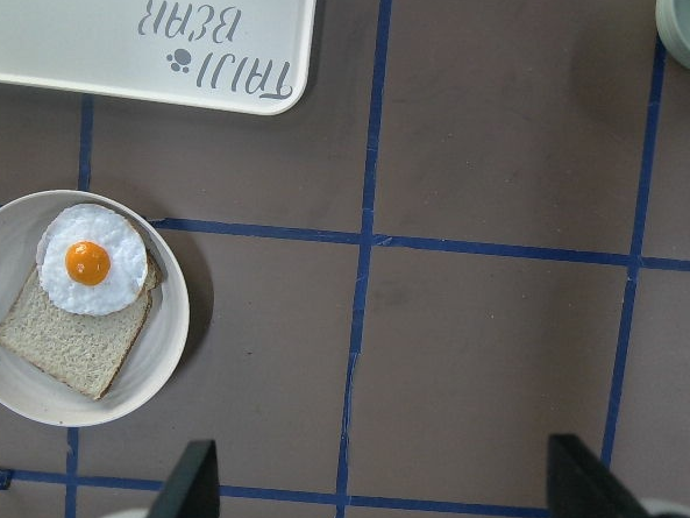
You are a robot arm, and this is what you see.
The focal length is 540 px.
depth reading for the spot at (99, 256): 43.1 centimetres.
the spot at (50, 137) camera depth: 44.9 centimetres.
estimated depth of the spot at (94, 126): 44.9 centimetres.
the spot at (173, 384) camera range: 47.5 centimetres.
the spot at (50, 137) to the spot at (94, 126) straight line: 3.9 centimetres.
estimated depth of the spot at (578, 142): 46.2 centimetres.
